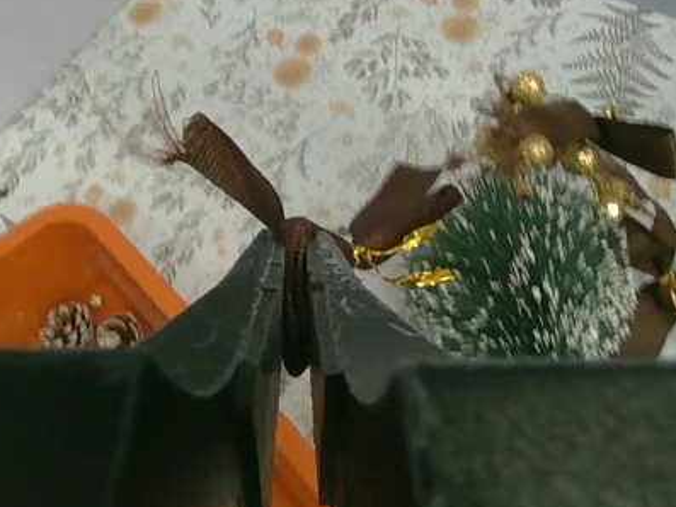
Measuring the small gold ornament @ 578,159's sideways offset from the gripper along the camera's left-to-right axis, is it negative or positive?
Positive
Would the centre of the photo get closer to the glittery gold ball @ 528,87 if the glittery gold ball @ 528,87 were nudged slightly rightward?
No
If air were blown at the small gold ornament @ 578,159 from the photo's middle outward, which way would the small gold ornament @ 578,159 be pushed, right or left?
Right
